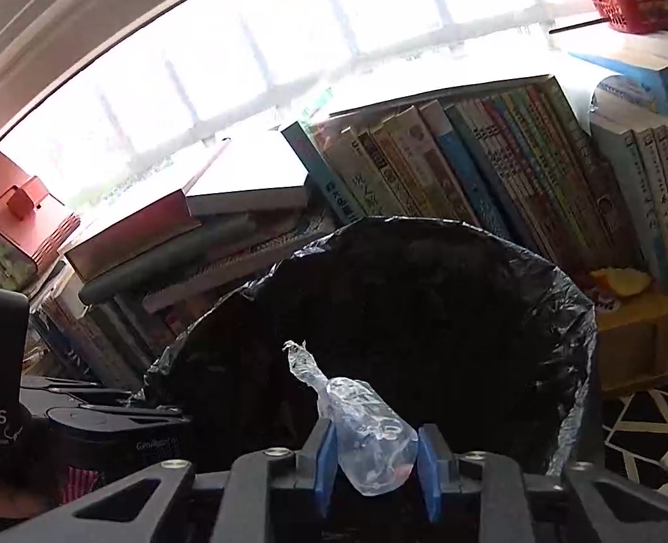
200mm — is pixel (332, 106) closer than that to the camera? no
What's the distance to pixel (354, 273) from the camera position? Approximately 321mm.
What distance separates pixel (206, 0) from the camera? Estimated at 521mm.
